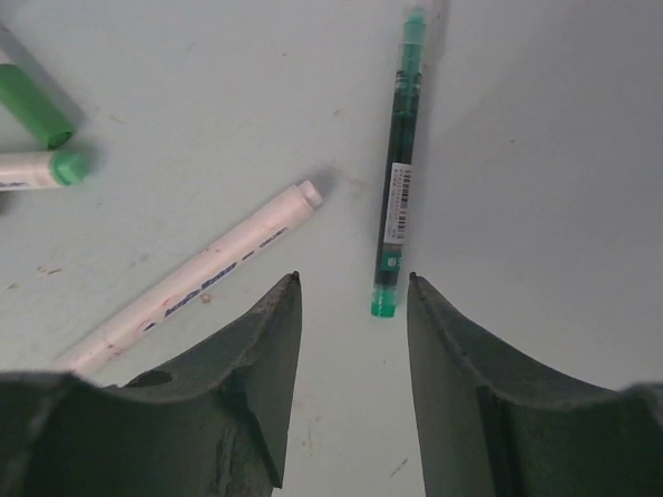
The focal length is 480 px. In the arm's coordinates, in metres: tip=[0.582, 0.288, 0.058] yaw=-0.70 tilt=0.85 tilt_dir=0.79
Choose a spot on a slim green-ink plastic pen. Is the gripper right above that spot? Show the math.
Slim green-ink plastic pen: pixel (395, 207)
Spot straight below the gripper: (344, 268)
Gap right in the picture ≈ 0.018 m
Gap up in the picture ≈ 0.023 m
Picture right, in the arm's axes = (cos(yaw), sin(yaw)) = (cos(-0.70), sin(-0.70)) = (0.765, -0.644)
Picture up, in the arm's axes = (-sin(yaw), cos(yaw)) = (0.644, 0.765)
Move = gap right × picture right + gap up × picture up = 0.018 × (0.765, -0.644) + 0.023 × (0.644, 0.765) = (0.029, 0.006) m
New position = tip + move = (0.582, 0.288) + (0.029, 0.006) = (0.611, 0.294) m
Length of the move = √(0.029² + 0.006²) = 0.030 m
Lined up (within 0.02 m)? 0.030 ≥ 0.02, so no
